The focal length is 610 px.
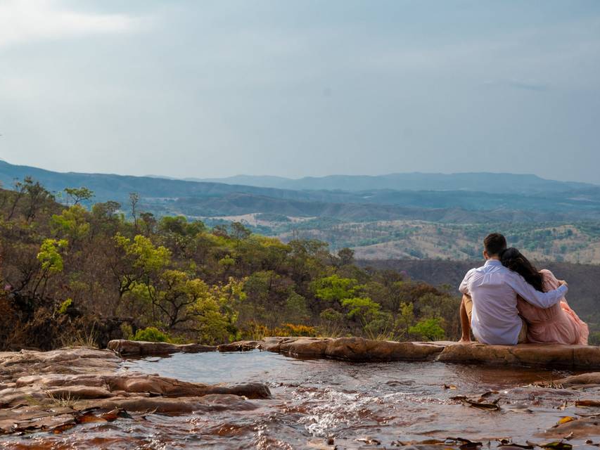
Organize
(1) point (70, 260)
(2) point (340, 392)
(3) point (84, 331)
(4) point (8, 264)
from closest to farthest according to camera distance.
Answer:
1. (2) point (340, 392)
2. (3) point (84, 331)
3. (4) point (8, 264)
4. (1) point (70, 260)

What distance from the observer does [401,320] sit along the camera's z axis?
26997mm

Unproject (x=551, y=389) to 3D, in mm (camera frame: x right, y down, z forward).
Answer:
(2431, 1598, 5956)

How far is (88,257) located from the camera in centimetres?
2421

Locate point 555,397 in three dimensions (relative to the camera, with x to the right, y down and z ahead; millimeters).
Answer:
(2372, 1605, 5714)

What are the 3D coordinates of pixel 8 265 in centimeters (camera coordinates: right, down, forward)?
(-909, 126, 1915)

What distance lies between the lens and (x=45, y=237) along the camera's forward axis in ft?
86.8

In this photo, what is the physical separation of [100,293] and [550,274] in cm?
1414

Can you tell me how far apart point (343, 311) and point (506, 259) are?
74.8 ft

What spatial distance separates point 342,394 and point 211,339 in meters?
9.07

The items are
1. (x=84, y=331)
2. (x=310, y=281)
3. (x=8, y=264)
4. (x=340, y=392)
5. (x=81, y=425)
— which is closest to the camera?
(x=81, y=425)

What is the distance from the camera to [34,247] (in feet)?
72.9

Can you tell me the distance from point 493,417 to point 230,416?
83.5 inches

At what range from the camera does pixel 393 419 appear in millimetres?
5022

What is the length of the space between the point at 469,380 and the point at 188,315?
9.73 m

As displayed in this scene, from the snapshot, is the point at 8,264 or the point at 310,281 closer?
the point at 8,264

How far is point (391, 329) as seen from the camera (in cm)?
2554

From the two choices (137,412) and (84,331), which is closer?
(137,412)

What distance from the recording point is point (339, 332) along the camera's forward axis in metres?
14.3

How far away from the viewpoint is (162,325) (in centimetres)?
1583

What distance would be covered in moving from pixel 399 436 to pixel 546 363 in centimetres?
394

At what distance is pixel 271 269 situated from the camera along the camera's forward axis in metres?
35.0

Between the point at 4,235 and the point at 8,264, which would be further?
the point at 4,235
